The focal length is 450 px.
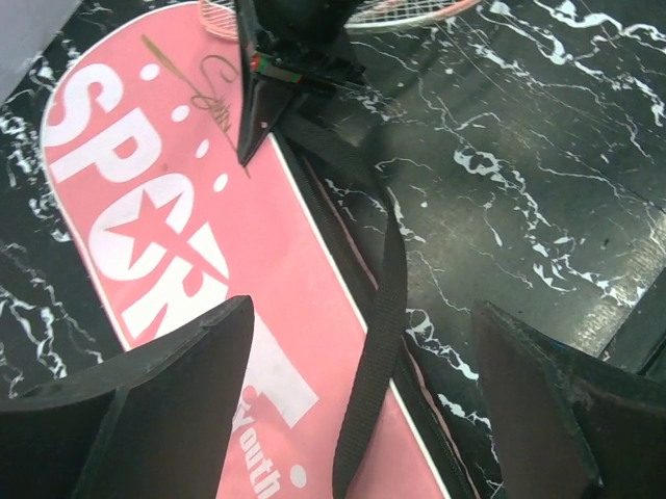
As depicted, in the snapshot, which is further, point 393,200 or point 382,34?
point 382,34

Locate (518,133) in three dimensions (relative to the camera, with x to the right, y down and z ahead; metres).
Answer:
(0.172, -0.107, 0.406)

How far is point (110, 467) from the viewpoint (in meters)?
0.07

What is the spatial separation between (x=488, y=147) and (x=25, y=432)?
0.42m

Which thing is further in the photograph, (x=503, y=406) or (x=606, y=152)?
(x=606, y=152)

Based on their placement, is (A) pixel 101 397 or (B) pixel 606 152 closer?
(A) pixel 101 397

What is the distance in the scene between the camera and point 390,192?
43.1cm

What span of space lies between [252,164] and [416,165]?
6.65 inches

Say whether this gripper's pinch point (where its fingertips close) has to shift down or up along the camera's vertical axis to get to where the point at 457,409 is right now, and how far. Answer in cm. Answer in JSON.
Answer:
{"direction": "down", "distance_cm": 11.9}

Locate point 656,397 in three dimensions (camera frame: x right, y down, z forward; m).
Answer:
(0.051, 0.023, 0.067)

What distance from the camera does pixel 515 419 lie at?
0.10 meters

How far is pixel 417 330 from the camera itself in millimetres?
402

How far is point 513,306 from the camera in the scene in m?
0.38

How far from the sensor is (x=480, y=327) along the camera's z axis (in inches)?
5.30

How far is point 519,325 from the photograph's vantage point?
0.364 ft

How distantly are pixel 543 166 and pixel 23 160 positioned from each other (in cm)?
58.3

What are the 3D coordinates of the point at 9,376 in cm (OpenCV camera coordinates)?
(-35.2, 13.9, 51.3)

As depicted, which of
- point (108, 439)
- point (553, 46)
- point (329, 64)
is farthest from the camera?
point (553, 46)

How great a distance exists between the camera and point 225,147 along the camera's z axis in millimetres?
361

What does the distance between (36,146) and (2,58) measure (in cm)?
11.2

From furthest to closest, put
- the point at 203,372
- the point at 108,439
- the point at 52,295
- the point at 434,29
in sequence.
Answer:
the point at 52,295 → the point at 434,29 → the point at 203,372 → the point at 108,439

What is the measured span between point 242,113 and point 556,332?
11.98 inches

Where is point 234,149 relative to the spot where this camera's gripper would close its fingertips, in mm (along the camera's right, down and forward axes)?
(-84, -97, 206)

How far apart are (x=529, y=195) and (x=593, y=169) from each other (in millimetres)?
60

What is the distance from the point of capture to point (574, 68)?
40.2 cm

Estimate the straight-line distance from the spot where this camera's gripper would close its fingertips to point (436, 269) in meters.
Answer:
0.27

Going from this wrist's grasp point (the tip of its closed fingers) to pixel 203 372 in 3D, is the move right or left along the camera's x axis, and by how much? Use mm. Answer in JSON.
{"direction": "left", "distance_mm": 39}
